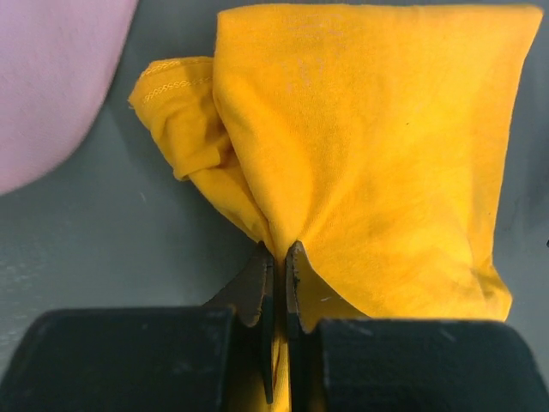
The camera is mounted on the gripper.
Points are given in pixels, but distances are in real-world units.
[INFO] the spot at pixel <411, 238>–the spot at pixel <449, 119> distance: 6.4 cm
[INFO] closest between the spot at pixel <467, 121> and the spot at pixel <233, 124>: The spot at pixel <233, 124>
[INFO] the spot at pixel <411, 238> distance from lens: 16.8 cm
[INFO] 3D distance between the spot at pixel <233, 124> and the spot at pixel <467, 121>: 12.6 cm
